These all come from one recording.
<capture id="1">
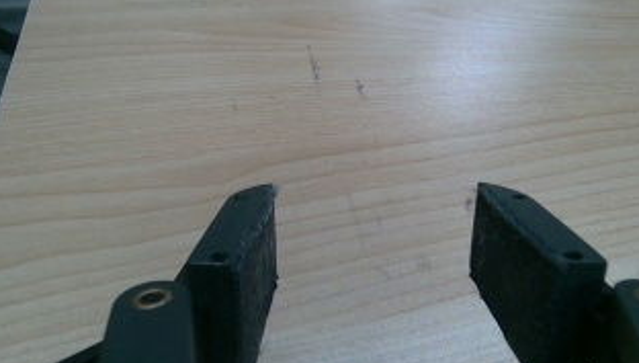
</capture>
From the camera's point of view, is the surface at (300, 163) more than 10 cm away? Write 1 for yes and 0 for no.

1

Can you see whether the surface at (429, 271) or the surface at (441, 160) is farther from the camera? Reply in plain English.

Farther: the surface at (441, 160)

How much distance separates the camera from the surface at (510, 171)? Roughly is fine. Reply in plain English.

20 cm or so.

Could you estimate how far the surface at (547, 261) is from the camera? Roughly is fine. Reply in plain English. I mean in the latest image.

The surface at (547, 261) sits about 7 cm away.

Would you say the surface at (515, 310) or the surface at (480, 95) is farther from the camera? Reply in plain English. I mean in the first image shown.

The surface at (480, 95) is more distant.

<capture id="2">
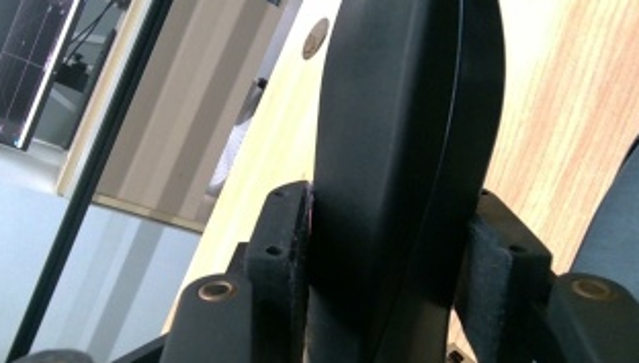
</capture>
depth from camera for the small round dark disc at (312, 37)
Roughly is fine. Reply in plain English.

Roughly 49 cm from the viewpoint.

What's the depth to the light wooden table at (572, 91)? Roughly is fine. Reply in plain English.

I'd say 21 cm.

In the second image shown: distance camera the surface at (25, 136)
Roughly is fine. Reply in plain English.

163 cm, roughly.

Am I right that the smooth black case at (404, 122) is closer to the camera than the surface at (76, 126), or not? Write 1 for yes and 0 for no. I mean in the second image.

1

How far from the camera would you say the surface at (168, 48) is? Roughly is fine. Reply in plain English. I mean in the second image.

141 cm from the camera.

